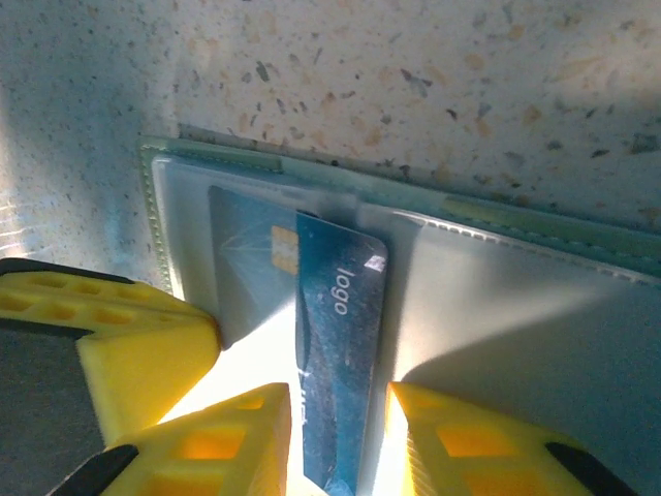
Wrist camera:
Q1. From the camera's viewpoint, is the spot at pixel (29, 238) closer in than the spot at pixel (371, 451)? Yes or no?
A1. No

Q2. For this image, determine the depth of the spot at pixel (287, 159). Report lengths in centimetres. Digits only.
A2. 9.9

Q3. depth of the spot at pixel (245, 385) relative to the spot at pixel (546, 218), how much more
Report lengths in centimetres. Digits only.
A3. 6.4

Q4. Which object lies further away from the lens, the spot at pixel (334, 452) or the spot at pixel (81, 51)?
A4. spot at pixel (81, 51)

